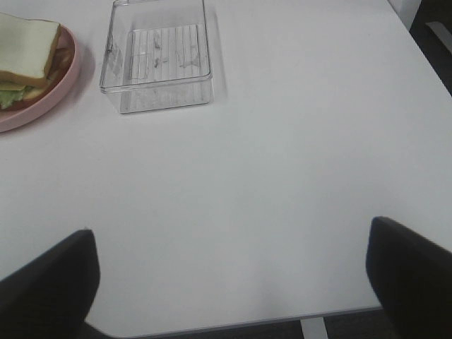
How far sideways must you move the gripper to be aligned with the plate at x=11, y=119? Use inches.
The horizontal offset in the image from the tool tip to the plate at x=11, y=119 is 9.7 in to the left.
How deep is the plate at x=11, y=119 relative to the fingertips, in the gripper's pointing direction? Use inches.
The along-axis distance from the fingertips to the plate at x=11, y=119 works out to 12.3 in.
